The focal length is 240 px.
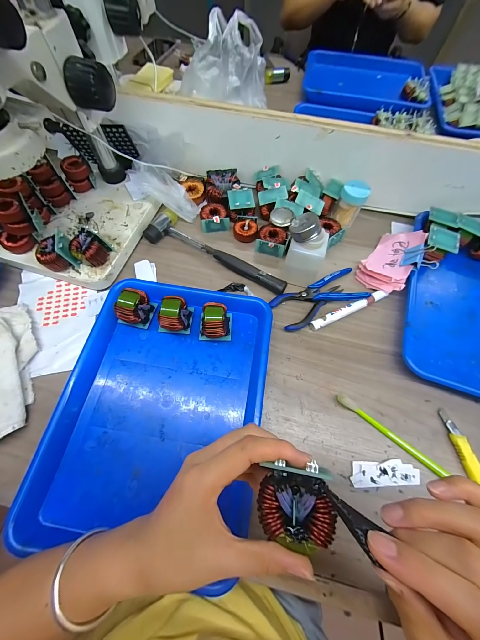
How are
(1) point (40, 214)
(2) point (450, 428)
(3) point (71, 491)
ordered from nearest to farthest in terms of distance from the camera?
(3) point (71, 491) < (2) point (450, 428) < (1) point (40, 214)

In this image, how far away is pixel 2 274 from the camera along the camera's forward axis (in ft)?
1.291

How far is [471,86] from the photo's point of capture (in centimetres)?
65.9

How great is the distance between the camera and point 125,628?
25.1 centimetres

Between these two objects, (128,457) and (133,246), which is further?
(133,246)

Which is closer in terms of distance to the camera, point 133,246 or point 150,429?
point 150,429

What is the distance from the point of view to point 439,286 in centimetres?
41.6

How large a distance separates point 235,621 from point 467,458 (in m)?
0.324

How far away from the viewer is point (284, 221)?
0.346 m

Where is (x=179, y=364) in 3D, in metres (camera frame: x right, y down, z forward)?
(-0.087, 0.065, 0.348)

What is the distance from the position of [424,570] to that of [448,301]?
16.51 inches

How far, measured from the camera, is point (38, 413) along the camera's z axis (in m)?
0.323

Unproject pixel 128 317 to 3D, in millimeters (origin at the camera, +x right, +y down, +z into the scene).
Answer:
(-157, -4, 340)

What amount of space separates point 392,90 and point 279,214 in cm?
80.3

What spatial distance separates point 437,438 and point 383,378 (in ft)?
0.309

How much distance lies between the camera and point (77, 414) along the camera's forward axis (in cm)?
31.3

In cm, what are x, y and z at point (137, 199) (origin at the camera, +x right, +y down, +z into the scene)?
(-19.0, -22.2, 44.8)

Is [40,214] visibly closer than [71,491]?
No

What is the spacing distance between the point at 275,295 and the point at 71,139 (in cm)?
47.0

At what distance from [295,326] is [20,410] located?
0.382m

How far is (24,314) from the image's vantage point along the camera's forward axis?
366mm

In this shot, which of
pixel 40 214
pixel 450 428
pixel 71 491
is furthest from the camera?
pixel 40 214

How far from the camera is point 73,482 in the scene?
0.938 feet
